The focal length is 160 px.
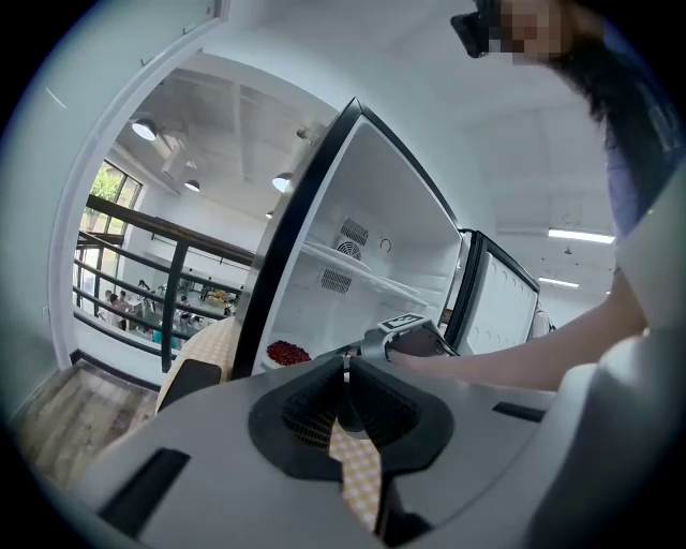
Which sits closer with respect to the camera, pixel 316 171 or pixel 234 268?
pixel 316 171

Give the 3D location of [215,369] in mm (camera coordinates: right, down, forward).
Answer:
(-247, 181, 236)

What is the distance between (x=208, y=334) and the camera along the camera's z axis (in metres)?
0.335

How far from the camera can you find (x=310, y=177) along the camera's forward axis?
15.2 cm

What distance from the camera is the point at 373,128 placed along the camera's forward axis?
0.593 feet

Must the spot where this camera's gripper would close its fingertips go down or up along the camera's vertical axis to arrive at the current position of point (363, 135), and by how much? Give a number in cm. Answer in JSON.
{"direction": "up", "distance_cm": 25.6}

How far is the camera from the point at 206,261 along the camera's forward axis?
12.206 ft

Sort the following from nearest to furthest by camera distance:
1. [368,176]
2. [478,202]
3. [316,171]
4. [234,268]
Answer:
1. [316,171]
2. [368,176]
3. [478,202]
4. [234,268]

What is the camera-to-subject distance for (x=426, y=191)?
10.54 inches

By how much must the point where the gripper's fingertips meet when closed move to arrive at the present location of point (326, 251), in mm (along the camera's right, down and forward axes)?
(-34, -88, 122)

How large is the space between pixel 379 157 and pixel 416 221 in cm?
20.0

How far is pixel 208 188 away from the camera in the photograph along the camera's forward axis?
3568mm

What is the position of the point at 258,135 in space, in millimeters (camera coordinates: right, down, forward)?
(-1852, -3016, 2611)

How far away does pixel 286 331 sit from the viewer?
0.367 metres

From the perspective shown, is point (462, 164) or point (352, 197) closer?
point (352, 197)

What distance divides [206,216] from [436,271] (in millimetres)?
6027

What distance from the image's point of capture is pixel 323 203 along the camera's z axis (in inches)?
14.42

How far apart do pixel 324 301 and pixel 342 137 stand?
35.3 centimetres

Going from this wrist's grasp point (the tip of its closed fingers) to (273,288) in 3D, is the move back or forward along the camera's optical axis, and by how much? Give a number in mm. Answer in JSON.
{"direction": "forward", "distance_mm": 42}

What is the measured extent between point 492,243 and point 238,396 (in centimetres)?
53.6

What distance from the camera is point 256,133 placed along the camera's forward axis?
8.380 feet

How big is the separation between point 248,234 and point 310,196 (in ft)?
18.679

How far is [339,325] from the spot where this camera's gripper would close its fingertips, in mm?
355

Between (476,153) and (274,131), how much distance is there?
12.733ft

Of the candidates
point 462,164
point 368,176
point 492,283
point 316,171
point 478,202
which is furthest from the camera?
point 478,202

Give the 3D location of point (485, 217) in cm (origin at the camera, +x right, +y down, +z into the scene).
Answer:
(276.5, -114.3, 250.4)

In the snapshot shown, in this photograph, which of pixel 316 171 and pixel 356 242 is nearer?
pixel 316 171
